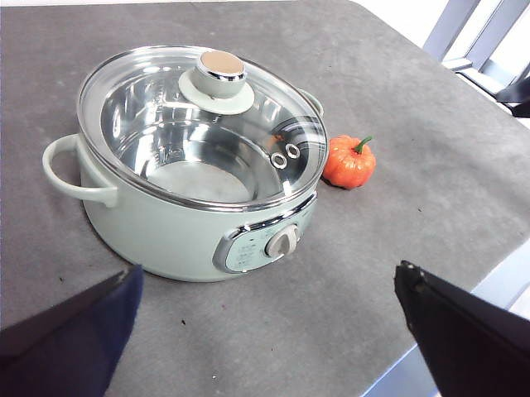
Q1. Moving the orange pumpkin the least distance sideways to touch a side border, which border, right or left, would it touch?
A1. right

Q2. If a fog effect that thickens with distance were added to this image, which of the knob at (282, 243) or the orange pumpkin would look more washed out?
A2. the orange pumpkin

